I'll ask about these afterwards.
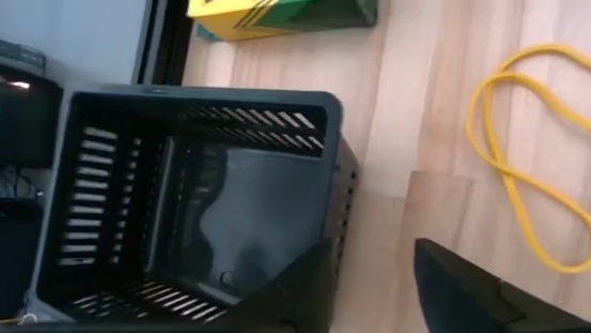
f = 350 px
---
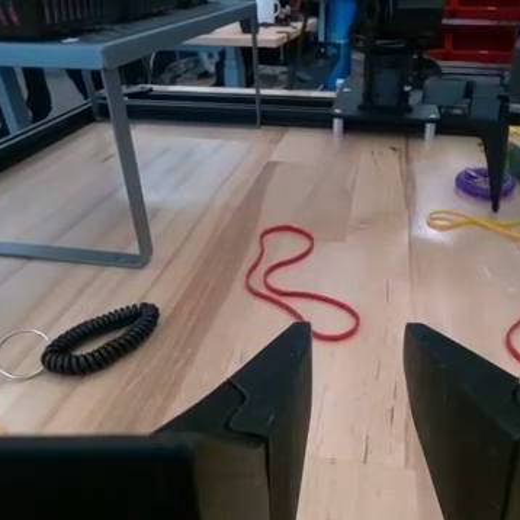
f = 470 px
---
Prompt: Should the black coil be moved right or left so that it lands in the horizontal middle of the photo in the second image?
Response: right

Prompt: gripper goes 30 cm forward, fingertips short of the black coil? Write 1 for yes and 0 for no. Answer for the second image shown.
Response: 0

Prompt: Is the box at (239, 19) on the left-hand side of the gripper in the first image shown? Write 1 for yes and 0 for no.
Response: 1

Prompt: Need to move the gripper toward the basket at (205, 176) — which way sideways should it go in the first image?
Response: left

